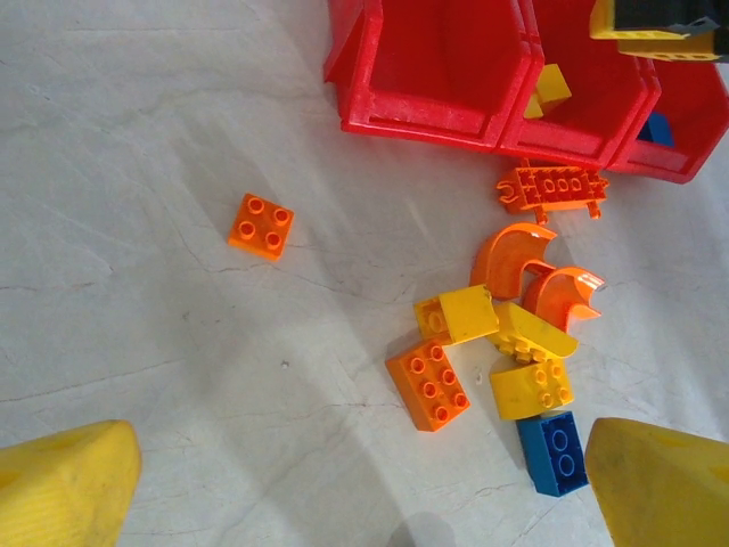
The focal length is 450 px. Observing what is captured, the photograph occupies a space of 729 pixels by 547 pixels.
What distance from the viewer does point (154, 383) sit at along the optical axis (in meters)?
0.226

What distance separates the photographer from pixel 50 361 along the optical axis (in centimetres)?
21.1

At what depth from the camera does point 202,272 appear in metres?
0.250

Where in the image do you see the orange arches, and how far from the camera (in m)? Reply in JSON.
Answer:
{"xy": [509, 245], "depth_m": 0.331}

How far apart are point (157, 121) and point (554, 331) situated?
285 mm

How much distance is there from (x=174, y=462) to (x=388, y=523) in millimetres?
125

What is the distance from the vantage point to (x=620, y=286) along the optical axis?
1.285 feet

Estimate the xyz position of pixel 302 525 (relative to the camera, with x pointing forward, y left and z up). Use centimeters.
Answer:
(23.8, 3.0, -13.4)

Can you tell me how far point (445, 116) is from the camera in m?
0.302

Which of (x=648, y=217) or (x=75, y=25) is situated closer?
(x=75, y=25)

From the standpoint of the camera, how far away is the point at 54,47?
24.8 centimetres

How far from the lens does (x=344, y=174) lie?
11.99 inches

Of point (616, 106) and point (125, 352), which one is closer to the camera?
point (125, 352)

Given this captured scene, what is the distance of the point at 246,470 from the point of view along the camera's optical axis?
234mm

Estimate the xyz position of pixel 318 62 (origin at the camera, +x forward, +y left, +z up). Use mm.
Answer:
(320, 28, 153)

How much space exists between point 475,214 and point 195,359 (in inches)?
8.89

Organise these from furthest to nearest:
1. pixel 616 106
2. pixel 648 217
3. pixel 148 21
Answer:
pixel 648 217 → pixel 616 106 → pixel 148 21

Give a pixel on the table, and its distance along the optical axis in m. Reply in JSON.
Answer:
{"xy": [171, 137], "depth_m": 0.262}

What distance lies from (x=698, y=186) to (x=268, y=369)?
511 mm
